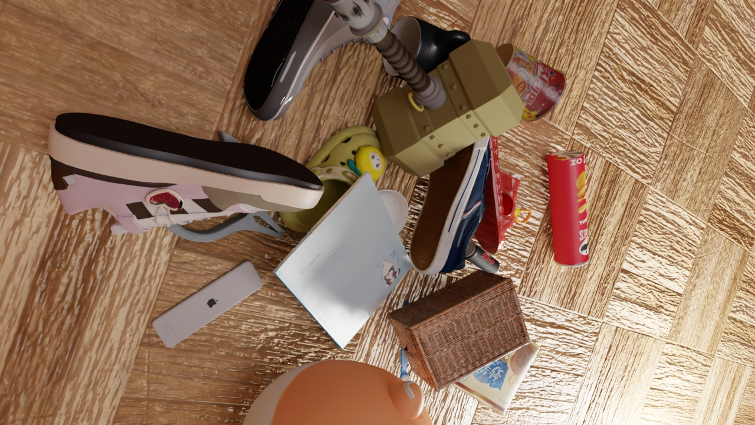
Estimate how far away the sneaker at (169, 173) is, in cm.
61.3
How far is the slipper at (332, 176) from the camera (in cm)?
74.8
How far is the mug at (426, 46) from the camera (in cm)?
77.1
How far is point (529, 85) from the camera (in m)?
0.852
